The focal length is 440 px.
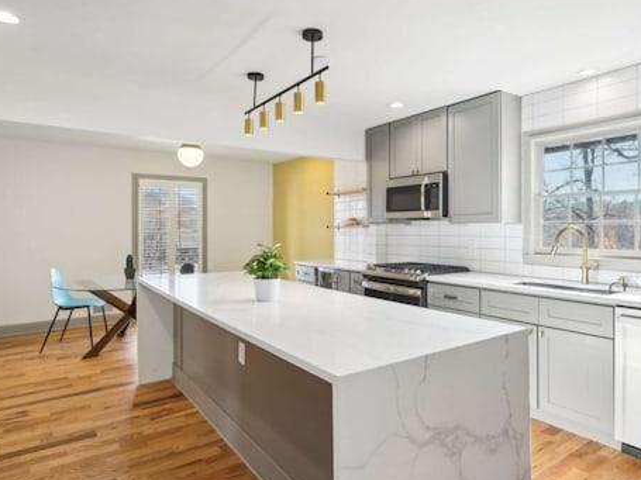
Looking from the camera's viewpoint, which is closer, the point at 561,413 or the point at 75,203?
the point at 561,413

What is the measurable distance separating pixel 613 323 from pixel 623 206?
3.30 ft

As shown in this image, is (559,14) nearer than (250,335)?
No

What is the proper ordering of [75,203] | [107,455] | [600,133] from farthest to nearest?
[75,203], [600,133], [107,455]

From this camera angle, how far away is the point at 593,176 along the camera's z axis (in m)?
3.15

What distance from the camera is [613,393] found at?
96.3 inches

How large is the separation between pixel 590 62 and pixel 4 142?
223 inches

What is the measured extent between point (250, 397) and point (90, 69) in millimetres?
2445

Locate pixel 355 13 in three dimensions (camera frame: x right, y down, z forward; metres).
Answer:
(0.18, -1.15, 2.19)

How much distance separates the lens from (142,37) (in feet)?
8.30

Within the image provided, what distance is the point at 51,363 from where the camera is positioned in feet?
13.7

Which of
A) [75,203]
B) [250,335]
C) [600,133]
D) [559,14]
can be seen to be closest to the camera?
[250,335]

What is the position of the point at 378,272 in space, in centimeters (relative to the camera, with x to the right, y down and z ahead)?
(53, 29, 402)

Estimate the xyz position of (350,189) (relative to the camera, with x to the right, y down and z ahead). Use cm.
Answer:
(36, -60, 522)

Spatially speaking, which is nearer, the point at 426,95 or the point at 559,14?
the point at 559,14

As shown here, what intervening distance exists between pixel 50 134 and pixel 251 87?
253 cm

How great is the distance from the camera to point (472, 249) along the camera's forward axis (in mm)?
3927

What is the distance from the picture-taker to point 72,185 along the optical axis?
5.37 m

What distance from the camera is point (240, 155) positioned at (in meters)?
6.06

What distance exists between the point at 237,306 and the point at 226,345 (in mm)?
543

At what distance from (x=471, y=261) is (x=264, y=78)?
2.35m

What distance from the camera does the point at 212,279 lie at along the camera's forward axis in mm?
3431

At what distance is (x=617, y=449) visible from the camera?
2467 mm
